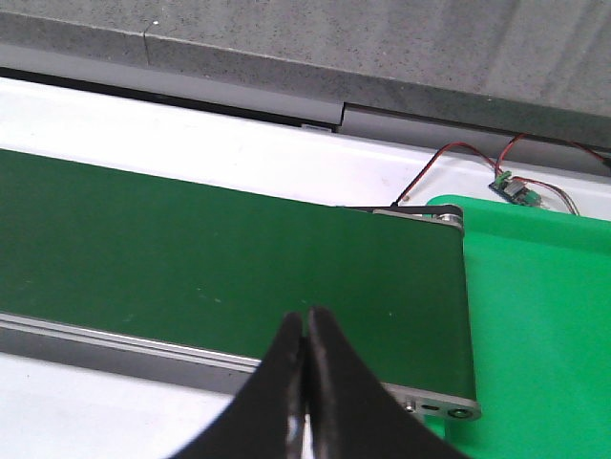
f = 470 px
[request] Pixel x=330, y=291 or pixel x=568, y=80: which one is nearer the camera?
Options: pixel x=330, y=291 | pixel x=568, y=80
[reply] pixel x=330, y=291
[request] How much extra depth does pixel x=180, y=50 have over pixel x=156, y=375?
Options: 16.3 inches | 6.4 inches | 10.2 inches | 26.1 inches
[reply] 6.4 inches
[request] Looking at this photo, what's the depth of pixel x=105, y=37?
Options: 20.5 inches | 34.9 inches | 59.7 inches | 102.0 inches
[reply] 20.5 inches
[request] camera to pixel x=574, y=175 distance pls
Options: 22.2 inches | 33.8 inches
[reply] 22.2 inches
